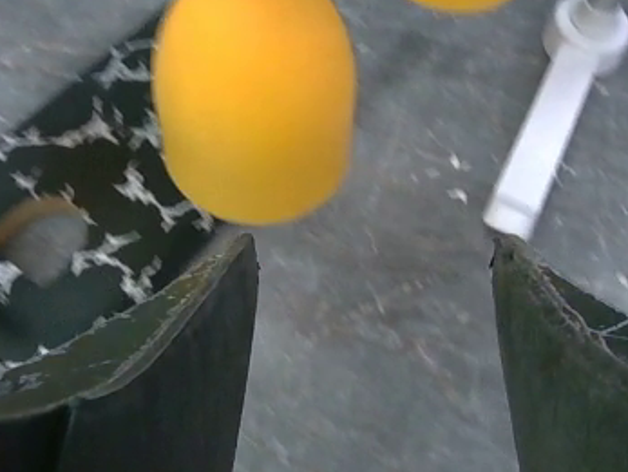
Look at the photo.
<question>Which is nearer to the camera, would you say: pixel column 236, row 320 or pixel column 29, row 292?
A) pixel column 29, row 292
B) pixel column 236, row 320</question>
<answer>B</answer>
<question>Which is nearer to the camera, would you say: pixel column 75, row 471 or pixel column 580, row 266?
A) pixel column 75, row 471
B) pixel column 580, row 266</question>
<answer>A</answer>
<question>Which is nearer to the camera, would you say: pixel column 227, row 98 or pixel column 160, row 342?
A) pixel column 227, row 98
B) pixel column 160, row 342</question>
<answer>B</answer>
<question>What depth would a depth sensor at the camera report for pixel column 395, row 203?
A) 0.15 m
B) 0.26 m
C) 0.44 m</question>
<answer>C</answer>
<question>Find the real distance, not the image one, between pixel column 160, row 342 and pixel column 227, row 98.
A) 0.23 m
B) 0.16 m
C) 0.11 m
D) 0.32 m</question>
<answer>B</answer>
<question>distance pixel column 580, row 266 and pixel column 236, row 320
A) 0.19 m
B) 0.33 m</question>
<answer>B</answer>
